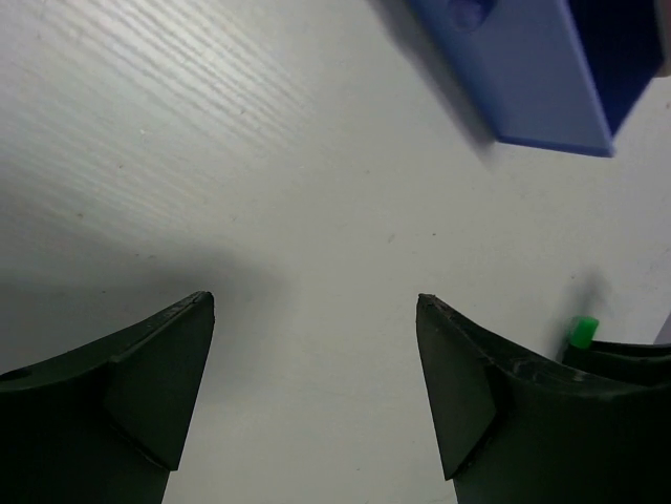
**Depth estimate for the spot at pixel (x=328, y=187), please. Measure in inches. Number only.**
8.9

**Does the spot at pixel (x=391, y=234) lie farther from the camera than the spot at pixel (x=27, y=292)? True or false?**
true

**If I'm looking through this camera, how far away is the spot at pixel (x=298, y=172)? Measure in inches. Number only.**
8.4

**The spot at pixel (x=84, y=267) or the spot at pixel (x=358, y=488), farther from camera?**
spot at pixel (x=358, y=488)

